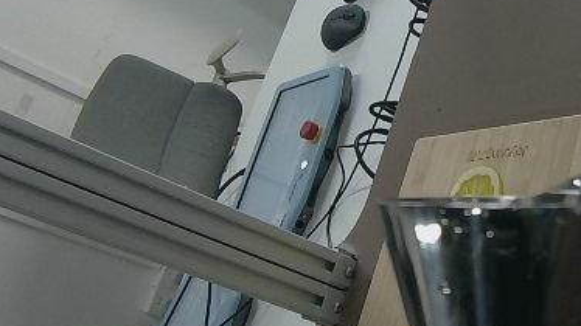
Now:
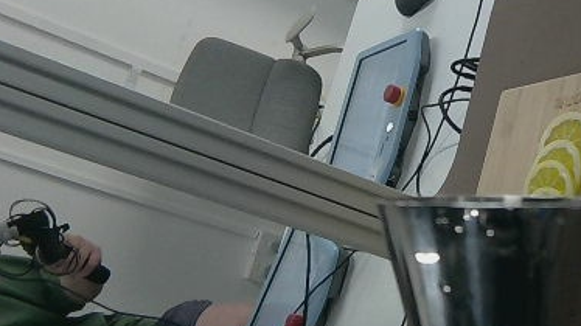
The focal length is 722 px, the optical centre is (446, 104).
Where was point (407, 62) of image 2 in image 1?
[328, 99]
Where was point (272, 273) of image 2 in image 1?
[171, 311]
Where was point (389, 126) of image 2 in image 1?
[303, 163]
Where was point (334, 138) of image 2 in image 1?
[247, 172]
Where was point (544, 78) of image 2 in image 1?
[459, 128]
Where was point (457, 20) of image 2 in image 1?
[381, 60]
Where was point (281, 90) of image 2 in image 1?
[198, 115]
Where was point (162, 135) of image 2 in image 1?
[48, 164]
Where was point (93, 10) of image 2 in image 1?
[4, 16]
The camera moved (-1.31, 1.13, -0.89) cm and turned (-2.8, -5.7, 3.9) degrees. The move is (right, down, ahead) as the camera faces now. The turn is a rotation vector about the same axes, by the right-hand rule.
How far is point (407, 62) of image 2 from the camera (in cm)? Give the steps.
In image 1: (328, 99)
Lens distortion: small
Without the rotation = (328, 99) rotated by (2.8, 5.7, -3.9) degrees = (399, 69)
Disparity in x = 399 − 407 = -8 px, too small to triangulate
Depth ≈ 111.3 cm
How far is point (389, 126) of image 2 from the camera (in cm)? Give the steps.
In image 1: (303, 163)
Lens distortion: small
Without the rotation = (303, 163) rotated by (2.8, 5.7, -3.9) degrees = (380, 134)
Disparity in x = 380 − 389 = -9 px, too small to triangulate
Depth ≈ 108.3 cm
